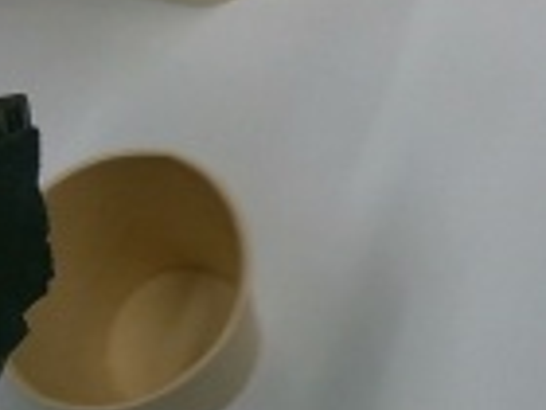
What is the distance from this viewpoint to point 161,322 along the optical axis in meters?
0.32

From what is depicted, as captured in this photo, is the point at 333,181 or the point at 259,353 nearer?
the point at 259,353

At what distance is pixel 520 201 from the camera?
316 millimetres

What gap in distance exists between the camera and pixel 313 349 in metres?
0.31

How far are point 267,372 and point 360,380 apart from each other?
33 mm

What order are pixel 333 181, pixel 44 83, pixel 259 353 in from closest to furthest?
pixel 259 353 < pixel 333 181 < pixel 44 83

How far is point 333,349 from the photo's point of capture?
0.31 metres

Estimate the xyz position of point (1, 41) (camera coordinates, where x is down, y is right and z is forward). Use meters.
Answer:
(-0.072, -0.117, 0.377)

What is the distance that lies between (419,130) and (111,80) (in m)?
0.13

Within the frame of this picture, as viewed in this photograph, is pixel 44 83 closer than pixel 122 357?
No

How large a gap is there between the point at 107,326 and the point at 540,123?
7.09 inches

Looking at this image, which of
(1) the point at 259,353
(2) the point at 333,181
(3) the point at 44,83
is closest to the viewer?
(1) the point at 259,353

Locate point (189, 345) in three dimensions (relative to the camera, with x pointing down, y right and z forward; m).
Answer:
(0.049, -0.029, 0.314)

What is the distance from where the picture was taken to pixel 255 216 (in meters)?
0.33

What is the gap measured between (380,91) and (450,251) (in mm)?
73

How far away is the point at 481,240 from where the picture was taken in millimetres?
313

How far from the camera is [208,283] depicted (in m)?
0.32

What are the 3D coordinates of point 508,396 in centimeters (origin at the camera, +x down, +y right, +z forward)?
(6.5, 8.1, 29.1)

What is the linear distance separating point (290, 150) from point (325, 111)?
0.02 m

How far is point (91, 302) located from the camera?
303 millimetres

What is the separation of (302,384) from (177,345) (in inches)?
1.85

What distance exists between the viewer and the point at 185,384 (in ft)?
0.76

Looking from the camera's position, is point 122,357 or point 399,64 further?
point 399,64
